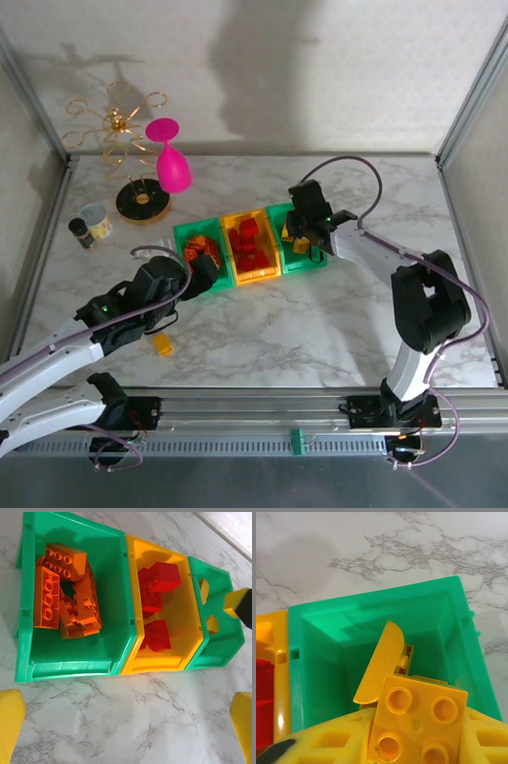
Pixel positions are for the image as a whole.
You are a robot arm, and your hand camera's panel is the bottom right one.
How far to go forward till I'm level with the green bin at pixel (322,651) in mm? A rough figure will do. Digits only. Answer: 68
Sideways adjustment for the green bin at pixel (322,651) in mm? A rough figure will do. Digits only. Positive means left. Answer: 69
Please tell me the depth of the square yellow brick at pixel (420,722) as seen from the camera. Use mm. A rough figure will do. Digits only. Answer: 72
